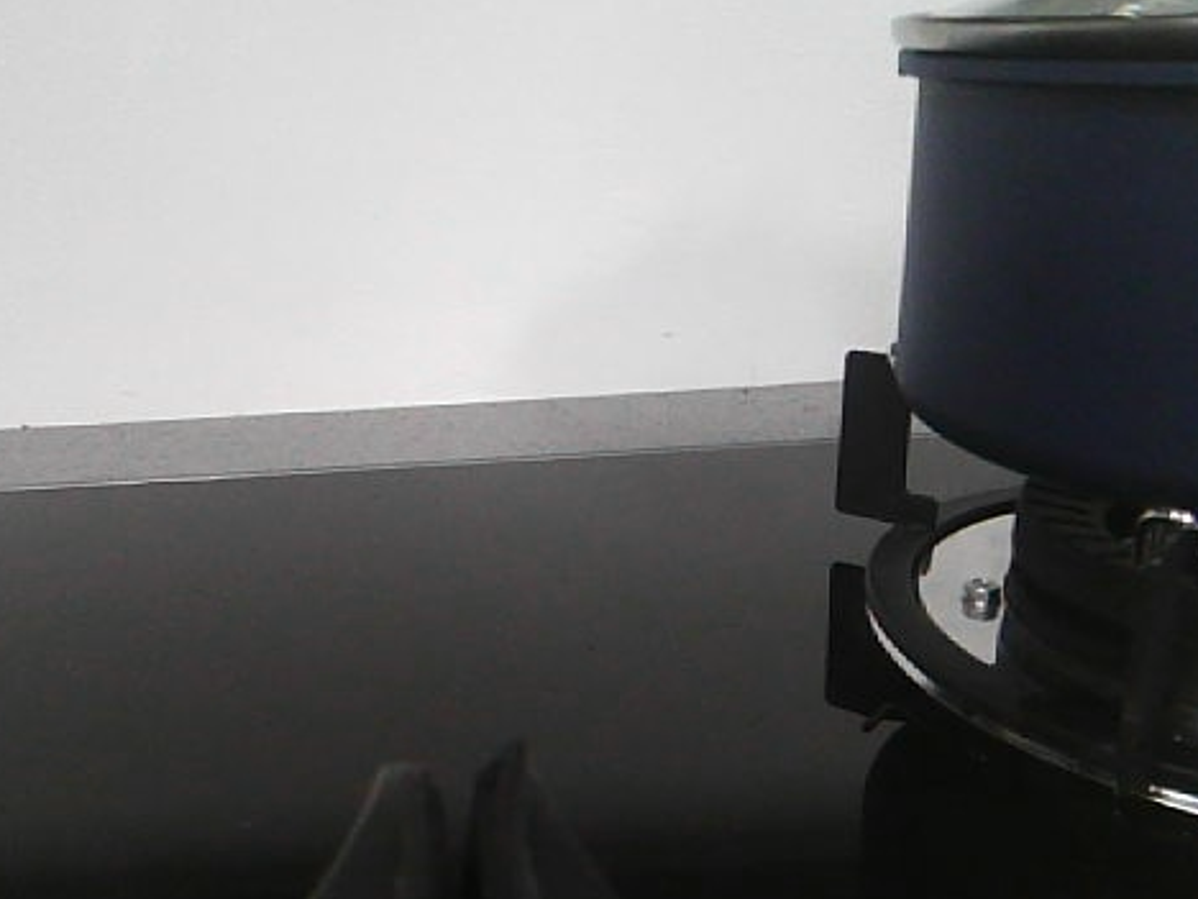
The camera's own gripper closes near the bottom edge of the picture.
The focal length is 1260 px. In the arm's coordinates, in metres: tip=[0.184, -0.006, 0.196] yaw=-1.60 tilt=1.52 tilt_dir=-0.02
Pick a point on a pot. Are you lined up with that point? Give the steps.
Pot: pixel (1099, 239)
Spot straight below the gripper: below the picture
Gap right in the picture ~ 0.125 m
Gap up in the picture ~ 0.147 m
Picture right, in the arm's axes = (cos(yaw), sin(yaw)) = (cos(-1.60), sin(-1.60)) = (-0.029, -1.000)
Picture up, in the arm's axes = (-sin(yaw), cos(yaw)) = (1.000, -0.029)
Move = gap right * picture right + gap up * picture up = 0.125 * (-0.029, -1.000) + 0.147 * (1.000, -0.029) = (0.143, -0.129) m
New position = tip + move = (0.184, -0.006) + (0.143, -0.129) = (0.327, -0.135) m
Distance to move = sqrt(0.143**2 + (-0.129)**2) = 0.193 m
Lined up (within 0.02 m)? 0.193 >= 0.02, so no
